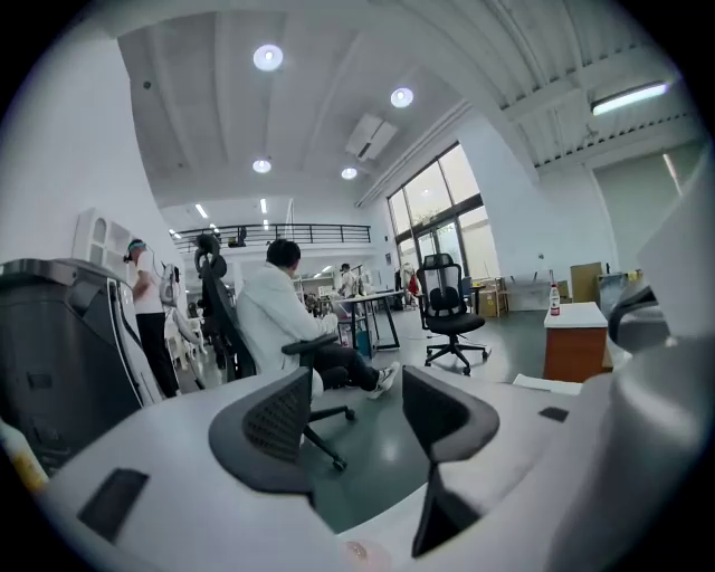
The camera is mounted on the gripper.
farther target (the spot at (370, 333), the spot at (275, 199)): spot at (275, 199)
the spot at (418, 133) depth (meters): 3.6
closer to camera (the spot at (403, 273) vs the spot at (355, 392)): spot at (355, 392)
